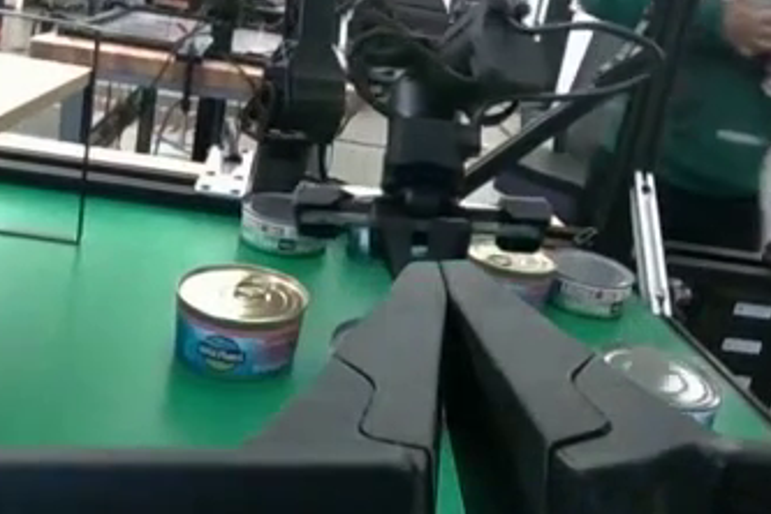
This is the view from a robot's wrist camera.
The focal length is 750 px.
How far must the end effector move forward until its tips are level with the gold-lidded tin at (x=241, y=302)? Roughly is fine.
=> 330 millimeters
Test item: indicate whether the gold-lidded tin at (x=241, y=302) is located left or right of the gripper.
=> Left
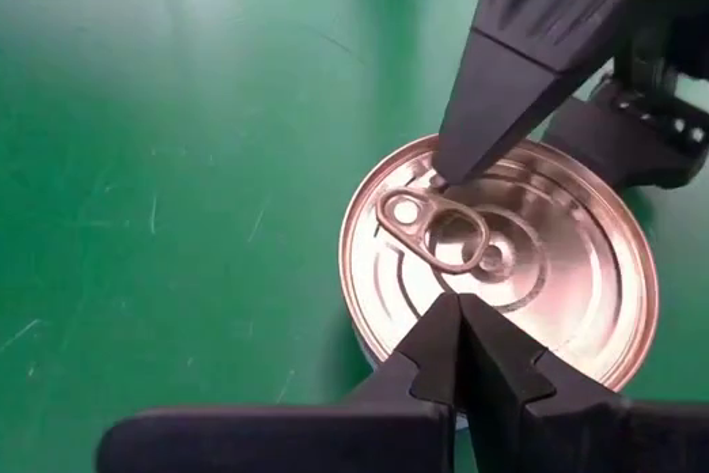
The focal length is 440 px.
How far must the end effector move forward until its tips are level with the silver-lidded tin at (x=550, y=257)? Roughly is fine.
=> 15 millimeters
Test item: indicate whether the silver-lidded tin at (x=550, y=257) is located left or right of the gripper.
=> Right
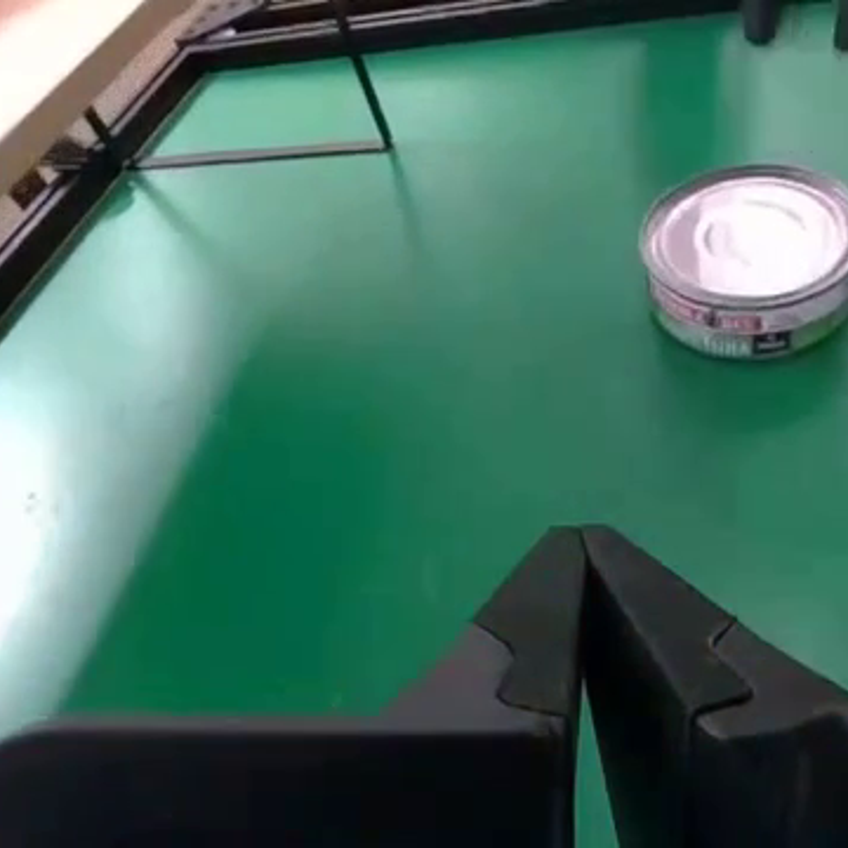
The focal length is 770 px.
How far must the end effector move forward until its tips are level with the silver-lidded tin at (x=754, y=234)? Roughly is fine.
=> 215 millimeters
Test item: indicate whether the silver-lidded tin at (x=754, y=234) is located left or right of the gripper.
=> Right
